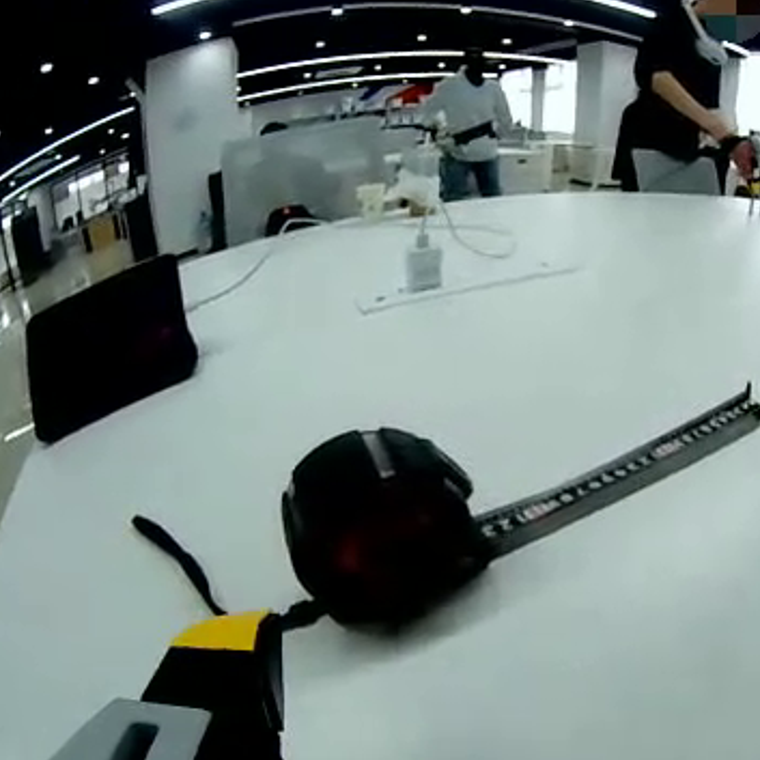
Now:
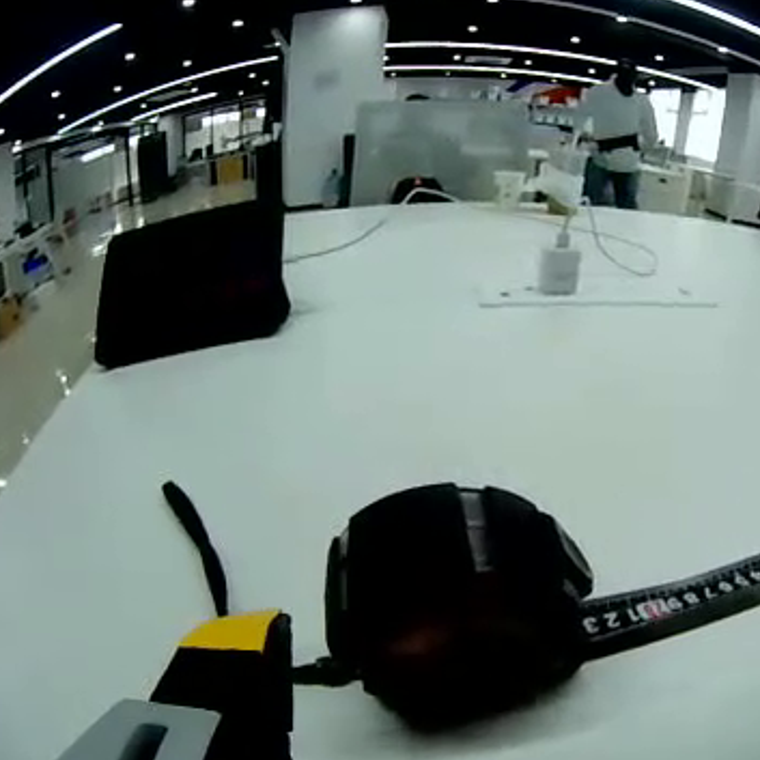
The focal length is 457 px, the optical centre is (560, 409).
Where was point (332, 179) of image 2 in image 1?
[203, 222]
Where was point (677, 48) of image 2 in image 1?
[523, 29]
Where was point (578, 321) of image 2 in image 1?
[450, 309]
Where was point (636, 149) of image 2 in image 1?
[492, 136]
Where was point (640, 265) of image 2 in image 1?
[498, 249]
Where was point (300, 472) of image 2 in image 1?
[242, 479]
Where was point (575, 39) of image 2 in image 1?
[422, 37]
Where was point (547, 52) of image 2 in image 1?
[396, 54]
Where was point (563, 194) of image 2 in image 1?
[421, 197]
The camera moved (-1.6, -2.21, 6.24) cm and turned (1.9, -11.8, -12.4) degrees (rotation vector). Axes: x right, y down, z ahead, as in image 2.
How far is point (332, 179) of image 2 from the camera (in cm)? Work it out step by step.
Match in image 1: (203, 222)
Lens distortion: too large to triangulate
Depth by eye ≈ 409.7 cm
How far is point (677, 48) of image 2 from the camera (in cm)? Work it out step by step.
Match in image 1: (523, 29)
Lens distortion: too large to triangulate
Depth by eye ≈ 465.2 cm
